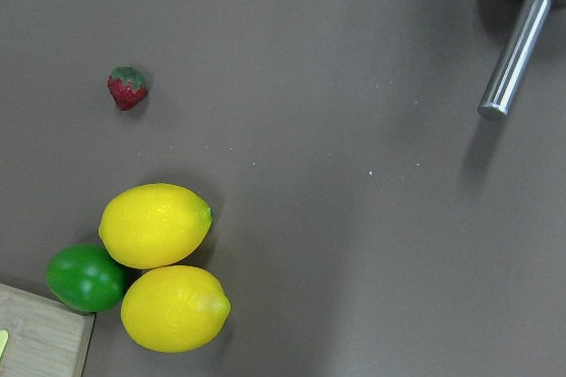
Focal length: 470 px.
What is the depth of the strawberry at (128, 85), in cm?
39.2
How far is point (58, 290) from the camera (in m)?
0.376
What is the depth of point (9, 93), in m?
0.453
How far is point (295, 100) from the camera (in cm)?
39.4
